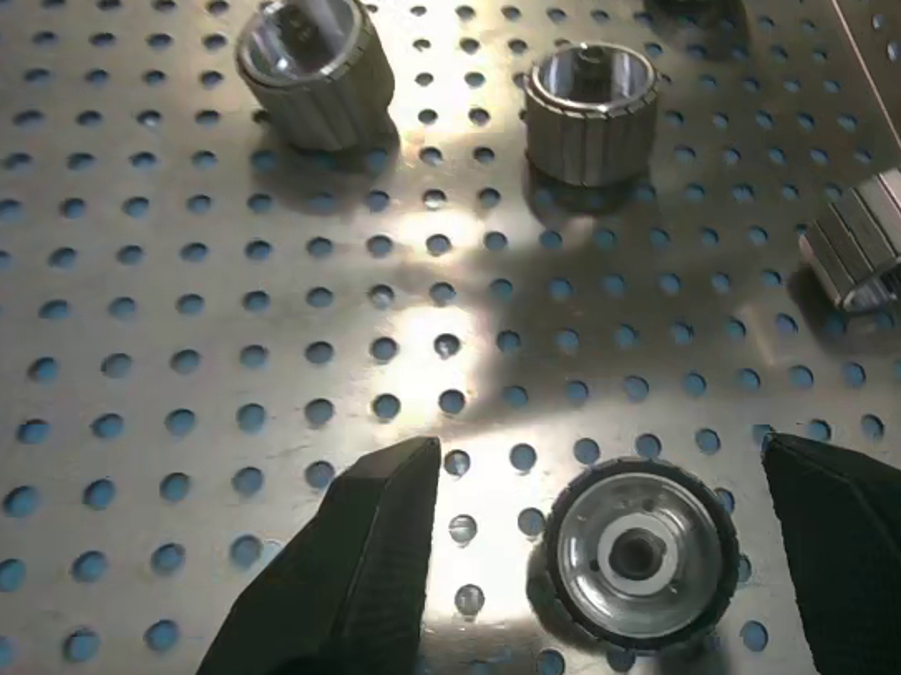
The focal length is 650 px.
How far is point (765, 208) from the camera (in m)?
0.185
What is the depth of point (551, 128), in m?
0.166
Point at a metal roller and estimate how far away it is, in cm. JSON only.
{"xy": [591, 92], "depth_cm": 16.7}
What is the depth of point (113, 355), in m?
0.148
